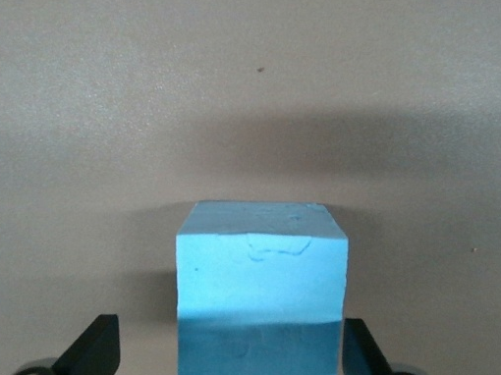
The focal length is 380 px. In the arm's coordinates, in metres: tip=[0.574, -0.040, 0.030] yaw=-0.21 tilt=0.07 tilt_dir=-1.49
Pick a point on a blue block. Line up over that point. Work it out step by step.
Blue block: at (262, 265)
Where the gripper would land: (231, 340)
Offset right in the image ~ 0.013 m
Offset up in the image ~ 0.044 m
Image right, in the arm's axes = (cos(yaw), sin(yaw)) = (cos(-0.21), sin(-0.21)) = (0.978, -0.208)
Image up, in the arm's axes = (-sin(yaw), cos(yaw)) = (0.208, 0.978)
Move = offset right * image right + offset up * image up = 0.013 * (0.978, -0.208) + 0.044 * (0.208, 0.978) = (0.022, 0.040) m
Goal = tip + move = (0.574, -0.040) + (0.022, 0.040) = (0.596, 0.000) m
Distance to move = sqrt(0.022**2 + 0.040**2) = 0.046 m
Lined up to begin with (within 0.02 m)? 0.046 >= 0.02, so no
